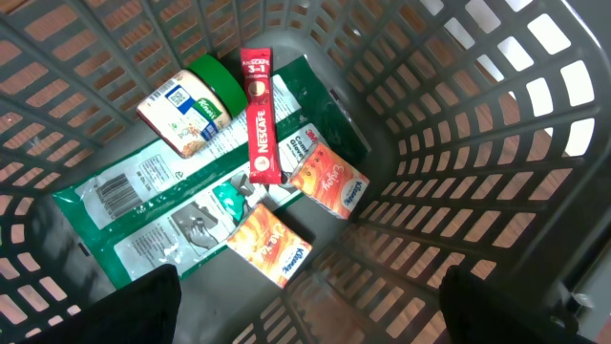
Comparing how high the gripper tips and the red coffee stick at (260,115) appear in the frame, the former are lower.
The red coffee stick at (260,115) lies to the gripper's left.
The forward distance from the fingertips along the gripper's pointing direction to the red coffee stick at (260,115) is 26 centimetres.
